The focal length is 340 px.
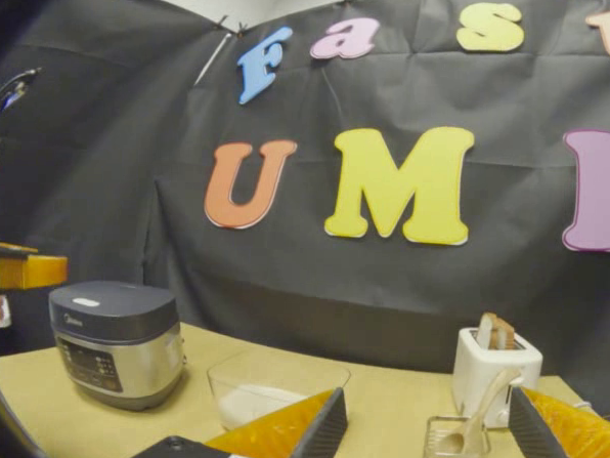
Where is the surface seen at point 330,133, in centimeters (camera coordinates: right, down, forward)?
(5.5, -30.2, 91.5)

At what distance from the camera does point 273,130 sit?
1.041m

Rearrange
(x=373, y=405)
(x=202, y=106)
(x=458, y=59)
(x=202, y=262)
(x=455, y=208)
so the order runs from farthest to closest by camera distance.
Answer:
(x=202, y=106) > (x=202, y=262) > (x=458, y=59) > (x=455, y=208) > (x=373, y=405)

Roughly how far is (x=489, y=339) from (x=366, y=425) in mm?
273

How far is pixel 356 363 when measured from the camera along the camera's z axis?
769 millimetres

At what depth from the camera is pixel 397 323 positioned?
2.336ft

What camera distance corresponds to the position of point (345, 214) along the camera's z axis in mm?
824

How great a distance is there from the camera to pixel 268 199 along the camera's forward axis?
970 millimetres

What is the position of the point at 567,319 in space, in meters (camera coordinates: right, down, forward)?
(0.540, 0.209, 0.522)

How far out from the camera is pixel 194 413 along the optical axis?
47.7 cm

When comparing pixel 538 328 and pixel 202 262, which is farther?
pixel 202 262

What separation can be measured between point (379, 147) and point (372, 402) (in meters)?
0.659

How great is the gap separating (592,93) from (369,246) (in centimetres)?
70.5

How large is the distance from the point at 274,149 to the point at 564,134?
2.587 feet

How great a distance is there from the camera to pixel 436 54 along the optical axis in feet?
2.638

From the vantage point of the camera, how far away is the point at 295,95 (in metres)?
1.032

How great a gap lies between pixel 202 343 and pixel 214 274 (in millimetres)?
244

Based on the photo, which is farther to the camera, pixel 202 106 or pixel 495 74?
pixel 202 106

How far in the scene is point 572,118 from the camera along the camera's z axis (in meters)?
0.552

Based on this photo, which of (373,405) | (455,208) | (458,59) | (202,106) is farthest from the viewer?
(202,106)

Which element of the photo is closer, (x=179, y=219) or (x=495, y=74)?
(x=495, y=74)

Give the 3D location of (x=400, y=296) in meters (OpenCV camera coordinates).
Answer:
(0.210, 0.169, 0.711)

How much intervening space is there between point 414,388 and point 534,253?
0.413 metres
